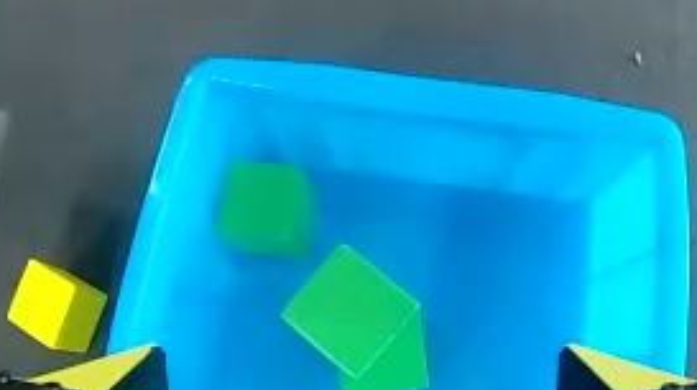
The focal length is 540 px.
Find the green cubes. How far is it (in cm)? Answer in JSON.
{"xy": [348, 309], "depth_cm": 14.9}
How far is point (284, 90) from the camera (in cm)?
16.8
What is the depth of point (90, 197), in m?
0.24
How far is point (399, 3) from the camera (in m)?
0.27
